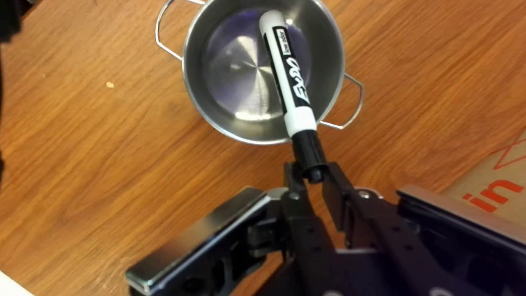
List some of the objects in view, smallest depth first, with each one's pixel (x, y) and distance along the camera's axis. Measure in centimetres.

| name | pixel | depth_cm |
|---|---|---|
| silver metal pot | [227, 74] | 23.8 |
| brown cardboard box | [496, 186] | 24.8 |

